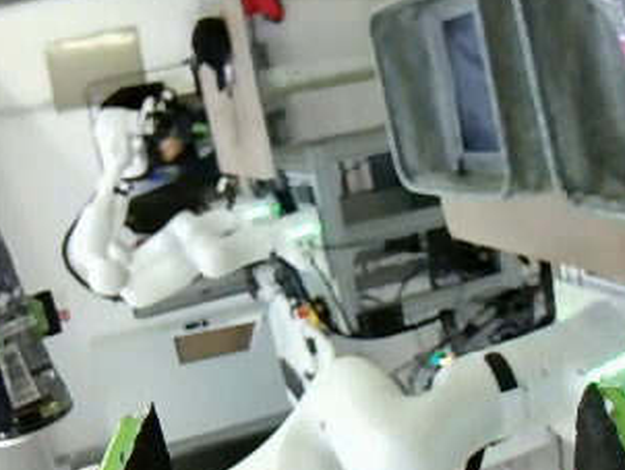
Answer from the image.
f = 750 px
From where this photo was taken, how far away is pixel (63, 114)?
The camera is 5.78 m from pixel (63, 114).
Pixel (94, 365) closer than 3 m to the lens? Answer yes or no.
no
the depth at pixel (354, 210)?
2.37 m, roughly.
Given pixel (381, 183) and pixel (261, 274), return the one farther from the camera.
It would be pixel (261, 274).
